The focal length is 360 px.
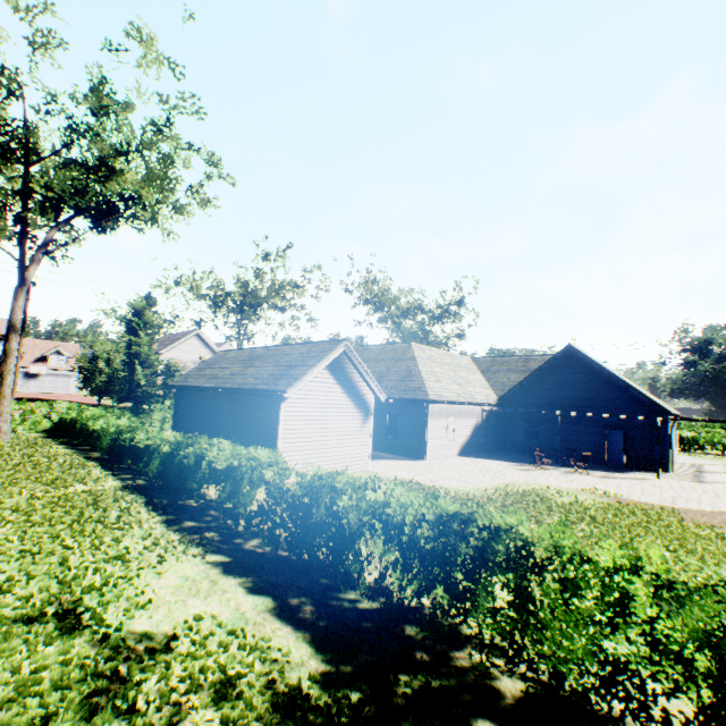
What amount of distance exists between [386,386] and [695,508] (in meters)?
15.5

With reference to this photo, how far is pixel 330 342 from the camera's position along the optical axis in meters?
15.7

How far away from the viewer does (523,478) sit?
17188 mm

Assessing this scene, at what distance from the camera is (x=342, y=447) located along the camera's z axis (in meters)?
15.7

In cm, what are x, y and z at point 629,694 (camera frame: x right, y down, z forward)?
(254, 316, 346)

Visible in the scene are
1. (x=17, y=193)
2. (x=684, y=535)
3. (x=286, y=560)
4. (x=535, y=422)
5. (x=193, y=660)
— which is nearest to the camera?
(x=193, y=660)

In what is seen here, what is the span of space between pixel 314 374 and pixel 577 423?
19632mm

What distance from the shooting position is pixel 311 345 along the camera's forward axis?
16.4 metres

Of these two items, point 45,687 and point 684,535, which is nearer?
point 45,687

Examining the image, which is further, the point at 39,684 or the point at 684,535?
the point at 684,535

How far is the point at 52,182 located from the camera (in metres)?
17.9

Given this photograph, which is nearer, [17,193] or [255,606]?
[255,606]

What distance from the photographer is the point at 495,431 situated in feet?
90.0

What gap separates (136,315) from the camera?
142ft

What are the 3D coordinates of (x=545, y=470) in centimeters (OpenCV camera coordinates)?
(988, 582, 1970)

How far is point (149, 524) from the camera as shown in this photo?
8117mm

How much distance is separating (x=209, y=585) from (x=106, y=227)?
2738 cm

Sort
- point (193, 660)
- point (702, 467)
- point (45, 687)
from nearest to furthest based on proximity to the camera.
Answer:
1. point (45, 687)
2. point (193, 660)
3. point (702, 467)

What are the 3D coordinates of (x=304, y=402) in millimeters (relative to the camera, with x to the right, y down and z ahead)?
(-2296, 1538, 14266)

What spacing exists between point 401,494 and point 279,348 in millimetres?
12849

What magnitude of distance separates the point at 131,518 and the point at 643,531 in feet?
44.2

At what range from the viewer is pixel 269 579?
21.0ft

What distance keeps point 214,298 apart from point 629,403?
109 feet
